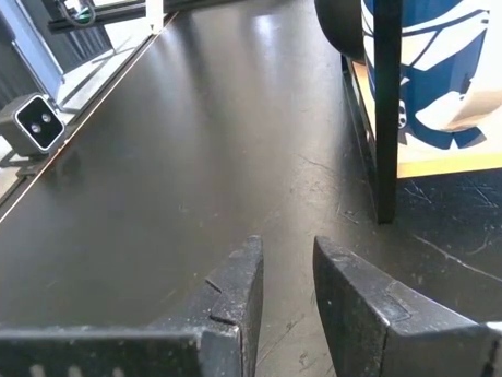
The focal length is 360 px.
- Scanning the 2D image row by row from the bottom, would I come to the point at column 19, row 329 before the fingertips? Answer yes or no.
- yes
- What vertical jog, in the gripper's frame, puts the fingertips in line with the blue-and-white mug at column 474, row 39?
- up: 6.5 centimeters
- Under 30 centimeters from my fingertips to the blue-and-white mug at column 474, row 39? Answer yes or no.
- yes
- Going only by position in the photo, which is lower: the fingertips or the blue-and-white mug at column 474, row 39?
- the fingertips
